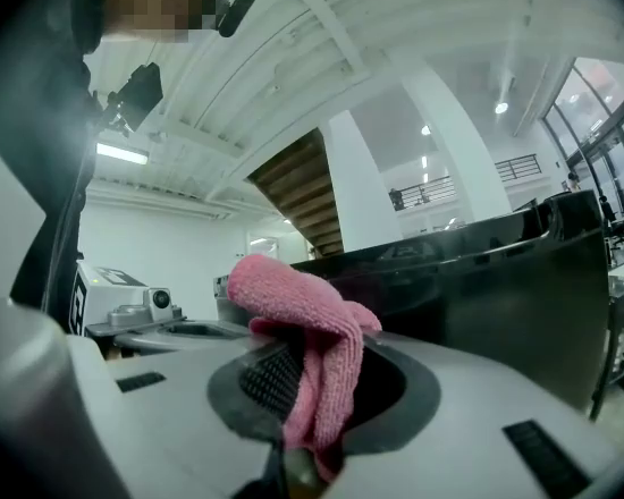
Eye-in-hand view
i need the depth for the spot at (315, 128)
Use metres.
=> Roughly 1.779 metres.
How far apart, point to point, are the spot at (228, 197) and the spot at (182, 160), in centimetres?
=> Roughly 103.5 centimetres.
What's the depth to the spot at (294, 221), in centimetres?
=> Roughly 298.0 centimetres.
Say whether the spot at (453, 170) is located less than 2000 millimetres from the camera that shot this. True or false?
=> True.
